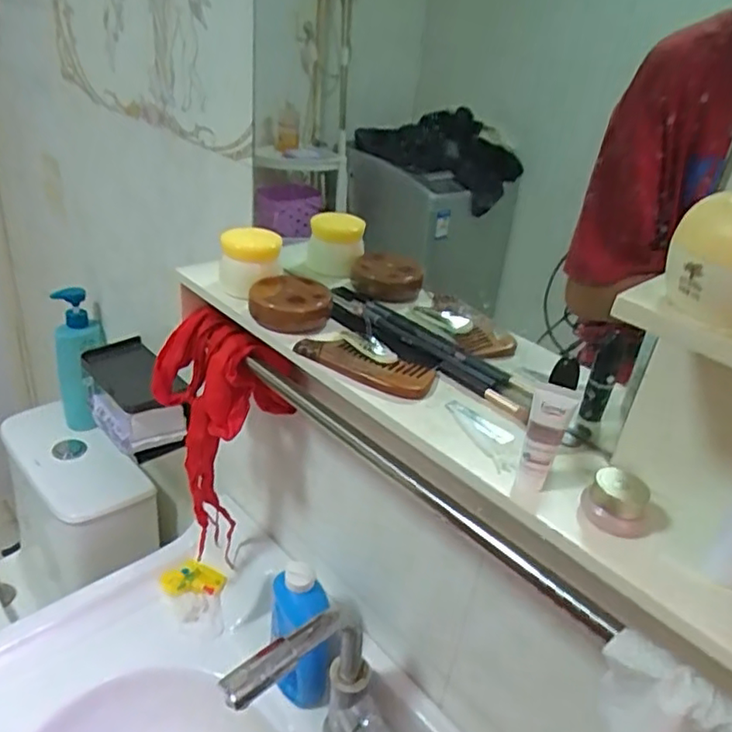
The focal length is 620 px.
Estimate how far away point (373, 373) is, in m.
0.500
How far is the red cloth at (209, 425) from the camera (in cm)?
73.2
